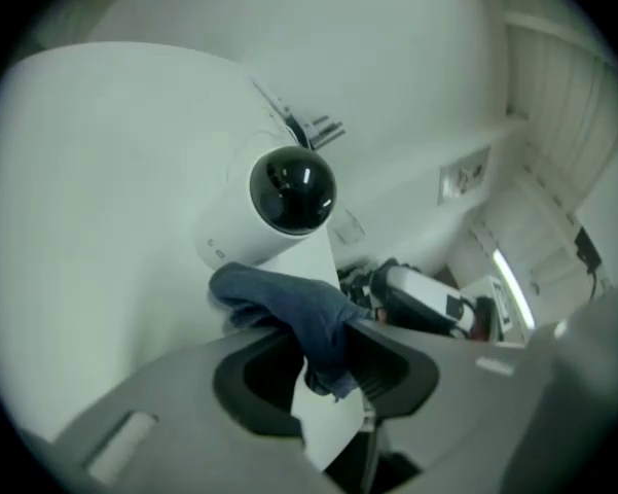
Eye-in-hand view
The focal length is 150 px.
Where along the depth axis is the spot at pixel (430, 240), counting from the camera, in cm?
around 167.2 centimetres
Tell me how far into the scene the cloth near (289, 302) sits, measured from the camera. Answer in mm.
around 91 millimetres
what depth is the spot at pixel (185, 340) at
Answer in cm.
around 7.4 centimetres
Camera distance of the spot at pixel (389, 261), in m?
around 1.640 metres
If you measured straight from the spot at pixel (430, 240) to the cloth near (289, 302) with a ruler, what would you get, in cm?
around 223.4 centimetres
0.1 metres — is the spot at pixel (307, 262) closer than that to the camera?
no
